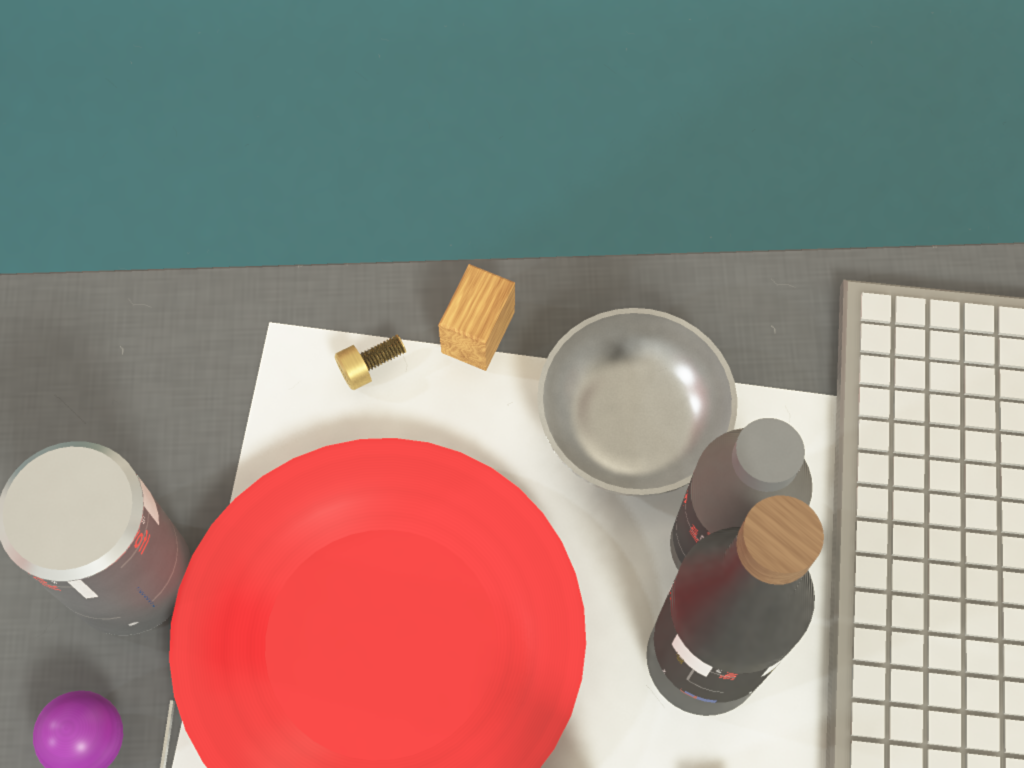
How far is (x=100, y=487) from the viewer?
0.667 m

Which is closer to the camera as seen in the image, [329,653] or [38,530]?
[38,530]

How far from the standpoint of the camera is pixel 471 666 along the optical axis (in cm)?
75.6

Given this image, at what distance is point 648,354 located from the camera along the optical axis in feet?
2.672

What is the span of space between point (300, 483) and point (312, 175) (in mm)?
965

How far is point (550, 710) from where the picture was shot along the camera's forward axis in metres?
0.732

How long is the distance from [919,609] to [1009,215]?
103.3 centimetres

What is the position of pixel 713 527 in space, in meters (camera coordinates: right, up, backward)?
(0.093, -0.067, -0.682)

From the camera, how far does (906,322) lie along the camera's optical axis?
81.5 centimetres

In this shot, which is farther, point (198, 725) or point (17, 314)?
point (17, 314)

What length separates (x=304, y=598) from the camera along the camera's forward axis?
2.521ft

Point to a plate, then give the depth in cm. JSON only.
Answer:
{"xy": [378, 618], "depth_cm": 76.5}

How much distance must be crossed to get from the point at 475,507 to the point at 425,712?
109 millimetres

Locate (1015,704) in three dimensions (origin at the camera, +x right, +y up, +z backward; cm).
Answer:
(25.2, -16.1, -73.7)

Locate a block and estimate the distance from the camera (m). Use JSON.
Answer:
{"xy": [477, 317], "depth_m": 0.788}

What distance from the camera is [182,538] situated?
76.7cm

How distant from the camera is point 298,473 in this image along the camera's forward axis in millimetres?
776

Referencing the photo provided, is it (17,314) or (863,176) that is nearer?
(17,314)

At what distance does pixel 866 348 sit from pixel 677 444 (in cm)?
11.7
